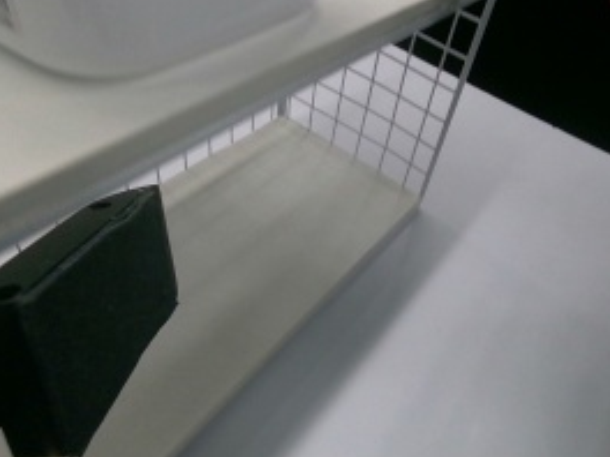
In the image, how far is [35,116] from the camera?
0.134 meters

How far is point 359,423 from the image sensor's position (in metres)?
0.292

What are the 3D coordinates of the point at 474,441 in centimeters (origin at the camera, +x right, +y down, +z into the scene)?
(10.1, 12.7, 28.8)

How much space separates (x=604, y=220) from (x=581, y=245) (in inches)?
1.95

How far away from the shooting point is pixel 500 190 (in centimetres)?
44.7

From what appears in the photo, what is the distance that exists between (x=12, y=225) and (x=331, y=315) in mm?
242

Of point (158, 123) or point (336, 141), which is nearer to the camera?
point (158, 123)

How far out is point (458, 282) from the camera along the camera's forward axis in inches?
14.52

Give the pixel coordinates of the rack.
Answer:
[384,107]

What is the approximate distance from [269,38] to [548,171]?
391mm

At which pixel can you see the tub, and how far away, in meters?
(142, 1), 0.134 meters

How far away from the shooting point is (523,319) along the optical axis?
1.149ft

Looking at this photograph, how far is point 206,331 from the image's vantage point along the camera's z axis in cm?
31.0

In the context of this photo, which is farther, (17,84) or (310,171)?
(310,171)

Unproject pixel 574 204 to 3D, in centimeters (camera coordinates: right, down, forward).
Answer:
(25.3, -2.3, 44.3)

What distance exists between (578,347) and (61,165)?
1.132 feet

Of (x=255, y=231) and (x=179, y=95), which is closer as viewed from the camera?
(x=179, y=95)

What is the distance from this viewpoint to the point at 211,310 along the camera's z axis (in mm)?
320

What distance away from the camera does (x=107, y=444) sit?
10.40 inches
